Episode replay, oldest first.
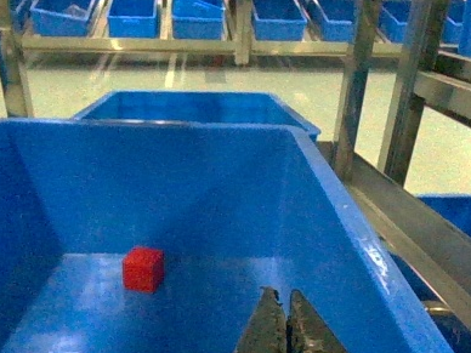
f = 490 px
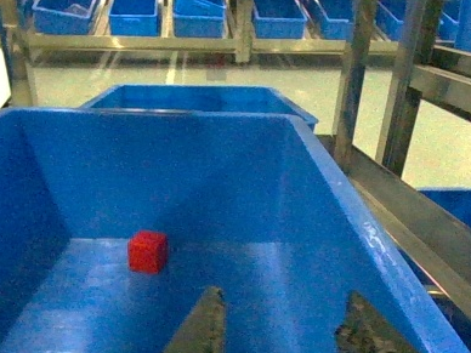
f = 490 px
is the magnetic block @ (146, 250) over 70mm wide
nope

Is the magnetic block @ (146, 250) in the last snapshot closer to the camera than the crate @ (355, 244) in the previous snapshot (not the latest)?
nope

